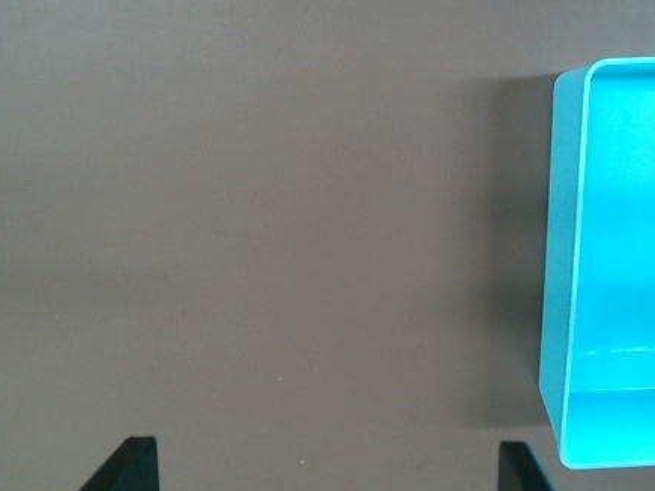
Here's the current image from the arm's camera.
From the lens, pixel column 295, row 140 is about 497 millimeters away.
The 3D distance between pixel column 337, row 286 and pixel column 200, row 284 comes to 125 millimeters.
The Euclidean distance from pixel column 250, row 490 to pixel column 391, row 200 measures 337 millimeters.
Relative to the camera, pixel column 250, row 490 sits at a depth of 606 millimeters.
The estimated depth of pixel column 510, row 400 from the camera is 555 millimeters.
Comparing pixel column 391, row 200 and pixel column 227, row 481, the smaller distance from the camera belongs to pixel column 391, row 200.
